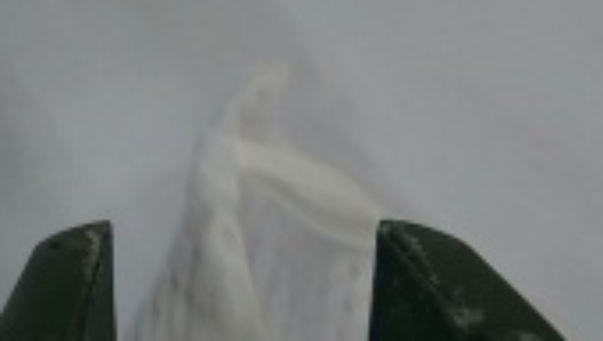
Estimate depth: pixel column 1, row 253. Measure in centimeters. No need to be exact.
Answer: I'd estimate 19 cm.
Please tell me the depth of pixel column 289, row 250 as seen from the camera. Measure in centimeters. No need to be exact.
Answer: That's 19 cm.
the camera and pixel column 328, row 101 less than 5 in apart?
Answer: no
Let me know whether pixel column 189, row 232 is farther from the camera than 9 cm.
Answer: yes
